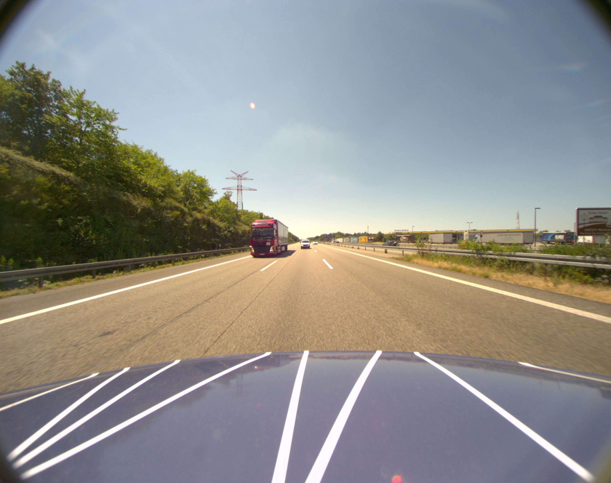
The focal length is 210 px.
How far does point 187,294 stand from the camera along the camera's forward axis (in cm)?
708

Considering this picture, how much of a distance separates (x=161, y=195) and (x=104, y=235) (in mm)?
11642

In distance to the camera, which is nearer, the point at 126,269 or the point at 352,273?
the point at 352,273

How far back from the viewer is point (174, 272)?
1256 cm

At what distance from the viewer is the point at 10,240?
9.25 m

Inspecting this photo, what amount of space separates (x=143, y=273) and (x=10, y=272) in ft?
14.7

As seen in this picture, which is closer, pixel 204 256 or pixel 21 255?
pixel 21 255

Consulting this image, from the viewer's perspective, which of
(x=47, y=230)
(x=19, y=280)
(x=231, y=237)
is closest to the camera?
(x=19, y=280)

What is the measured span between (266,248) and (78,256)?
12.7m

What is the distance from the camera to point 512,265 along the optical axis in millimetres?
8914

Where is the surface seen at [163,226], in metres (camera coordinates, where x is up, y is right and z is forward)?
(1.48, -12.62, 18.83)

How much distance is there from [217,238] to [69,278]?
20.1m

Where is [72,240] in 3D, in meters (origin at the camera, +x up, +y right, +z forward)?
(0.18, -12.22, 11.18)

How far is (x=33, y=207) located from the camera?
32.8 feet

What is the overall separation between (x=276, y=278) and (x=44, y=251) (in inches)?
438

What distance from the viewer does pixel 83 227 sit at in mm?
12054

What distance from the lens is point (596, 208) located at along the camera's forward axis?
70.4 feet

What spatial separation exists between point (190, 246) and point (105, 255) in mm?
9782

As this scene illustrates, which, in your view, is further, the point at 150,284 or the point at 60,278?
the point at 60,278

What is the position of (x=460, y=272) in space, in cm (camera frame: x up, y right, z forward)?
(-121, 644, 900)

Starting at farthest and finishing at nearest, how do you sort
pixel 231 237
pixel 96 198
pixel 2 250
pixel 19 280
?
pixel 231 237
pixel 96 198
pixel 2 250
pixel 19 280

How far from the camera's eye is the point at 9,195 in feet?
31.6

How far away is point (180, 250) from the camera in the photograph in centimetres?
2080
